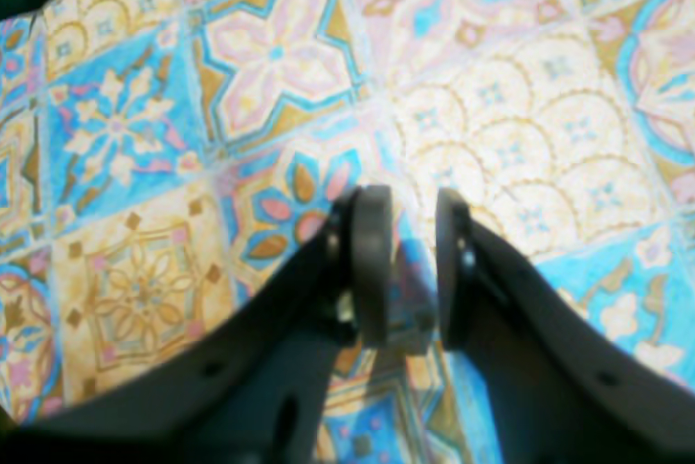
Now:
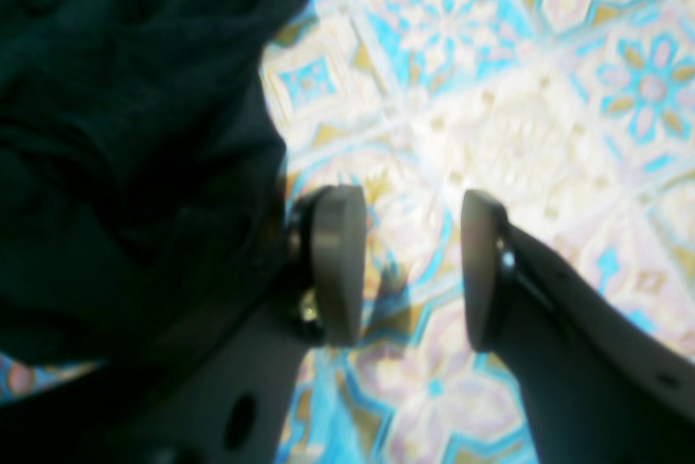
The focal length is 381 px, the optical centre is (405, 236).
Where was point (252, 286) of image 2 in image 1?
on the gripper
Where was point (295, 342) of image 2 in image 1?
on the gripper
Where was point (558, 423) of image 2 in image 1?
on the gripper
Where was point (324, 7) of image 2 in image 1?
out of view
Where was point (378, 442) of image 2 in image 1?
out of view
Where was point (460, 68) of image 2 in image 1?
out of view
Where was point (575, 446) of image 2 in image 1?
on the gripper
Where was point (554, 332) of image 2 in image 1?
on the gripper
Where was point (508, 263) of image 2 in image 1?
on the gripper
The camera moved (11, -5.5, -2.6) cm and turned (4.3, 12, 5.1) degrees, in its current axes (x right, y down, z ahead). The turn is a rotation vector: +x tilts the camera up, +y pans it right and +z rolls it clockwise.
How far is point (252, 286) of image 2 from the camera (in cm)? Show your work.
In image 1: it moves with the camera, so can't triangulate
Depth by eye ~ 7.7 cm
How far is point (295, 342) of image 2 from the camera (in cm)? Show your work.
In image 1: it moves with the camera, so can't triangulate
Depth by eye ~ 9.0 cm
